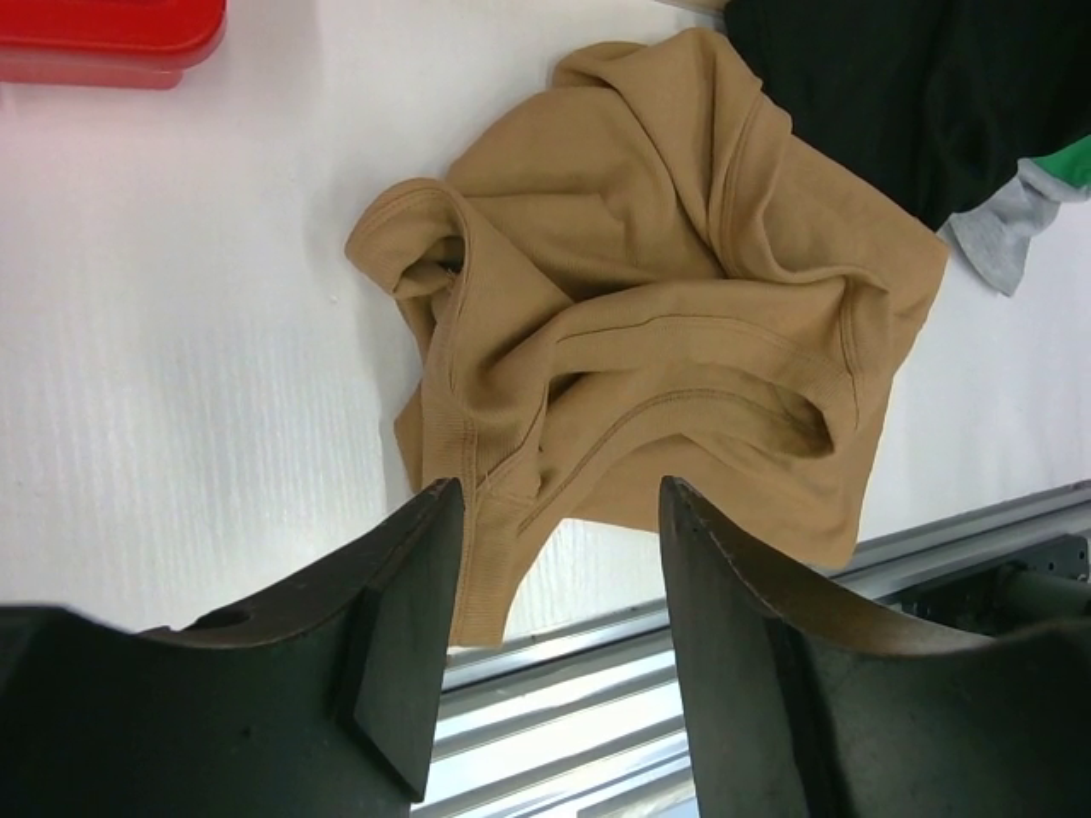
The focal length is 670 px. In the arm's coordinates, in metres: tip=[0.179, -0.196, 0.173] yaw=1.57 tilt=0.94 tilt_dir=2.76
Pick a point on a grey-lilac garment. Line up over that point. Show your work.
Grey-lilac garment: at (994, 234)
Where the gripper would land: (407, 449)
Error right in the picture ≈ 0.378 m
Error up in the picture ≈ 0.124 m
Picture right, in the arm's axes = (cos(yaw), sin(yaw)) = (cos(1.57), sin(1.57)) = (0.001, 1.000)
Picture up, in the arm's axes = (-sin(yaw), cos(yaw)) = (-1.000, 0.001)
Move = error right · picture right + error up · picture up = 0.378 · (0.001, 1.000) + 0.124 · (-1.000, 0.001) = (-0.124, 0.378) m
Goal = tip + move = (0.179, -0.196) + (-0.124, 0.378) = (0.055, 0.182) m
Length of the move = √((-0.124)² + 0.378²) = 0.398 m
Lined up to begin with (within 0.02 m)? 0.398 ≥ 0.02, so no
